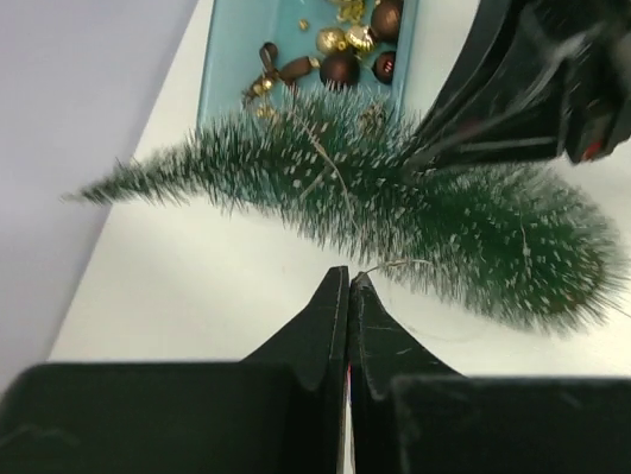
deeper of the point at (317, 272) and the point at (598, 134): The point at (317, 272)
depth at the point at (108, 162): 0.71 metres
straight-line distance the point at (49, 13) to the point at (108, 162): 0.22 metres
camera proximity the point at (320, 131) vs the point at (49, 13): The point at (320, 131)
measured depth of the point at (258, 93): 0.59 metres
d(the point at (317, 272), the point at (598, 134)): 0.41 metres
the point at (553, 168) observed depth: 0.45 metres
